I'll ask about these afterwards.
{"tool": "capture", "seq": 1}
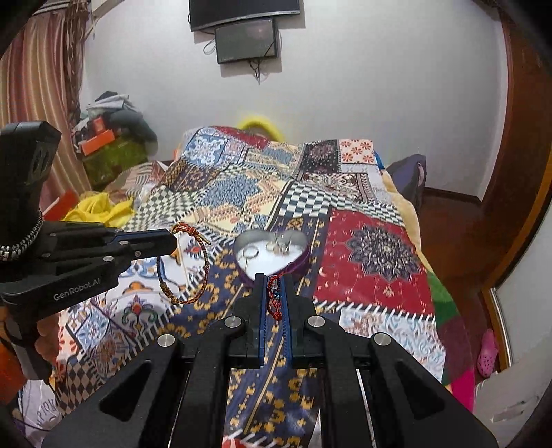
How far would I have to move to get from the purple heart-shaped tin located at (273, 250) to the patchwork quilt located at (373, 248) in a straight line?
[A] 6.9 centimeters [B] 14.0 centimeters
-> B
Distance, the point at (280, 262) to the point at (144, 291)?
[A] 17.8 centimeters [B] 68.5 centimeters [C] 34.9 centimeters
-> A
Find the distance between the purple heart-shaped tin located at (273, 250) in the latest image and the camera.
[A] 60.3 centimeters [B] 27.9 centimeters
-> B
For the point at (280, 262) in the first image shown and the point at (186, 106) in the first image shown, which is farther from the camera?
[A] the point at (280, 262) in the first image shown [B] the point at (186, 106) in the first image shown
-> B
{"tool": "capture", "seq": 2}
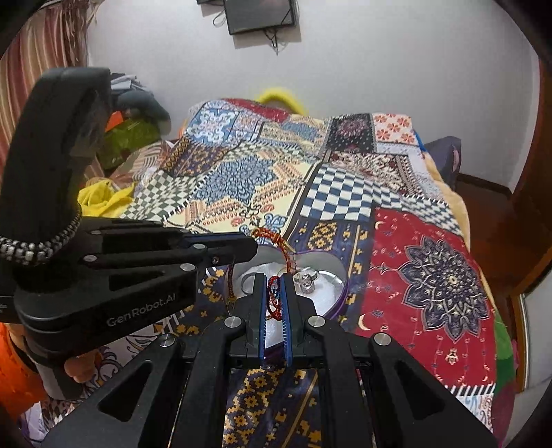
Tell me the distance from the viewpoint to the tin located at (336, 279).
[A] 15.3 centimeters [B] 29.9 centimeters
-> A
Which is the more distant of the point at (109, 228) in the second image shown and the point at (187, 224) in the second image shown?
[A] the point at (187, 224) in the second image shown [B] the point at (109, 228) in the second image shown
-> A
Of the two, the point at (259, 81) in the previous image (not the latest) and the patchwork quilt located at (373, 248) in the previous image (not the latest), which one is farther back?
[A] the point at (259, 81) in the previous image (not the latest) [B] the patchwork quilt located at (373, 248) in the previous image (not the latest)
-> A
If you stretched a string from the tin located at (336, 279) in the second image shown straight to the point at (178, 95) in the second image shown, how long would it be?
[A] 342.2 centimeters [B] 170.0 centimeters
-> B
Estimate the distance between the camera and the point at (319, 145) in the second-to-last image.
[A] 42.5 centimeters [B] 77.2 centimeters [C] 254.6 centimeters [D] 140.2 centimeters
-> B
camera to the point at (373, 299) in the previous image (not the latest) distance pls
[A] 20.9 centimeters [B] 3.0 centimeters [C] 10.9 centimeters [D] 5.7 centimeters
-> A
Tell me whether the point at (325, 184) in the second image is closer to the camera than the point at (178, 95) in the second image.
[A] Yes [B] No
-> A
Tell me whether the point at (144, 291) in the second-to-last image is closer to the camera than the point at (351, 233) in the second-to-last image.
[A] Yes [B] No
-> A
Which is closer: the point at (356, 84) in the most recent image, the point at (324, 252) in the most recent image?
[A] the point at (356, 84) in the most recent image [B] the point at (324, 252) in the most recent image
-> B
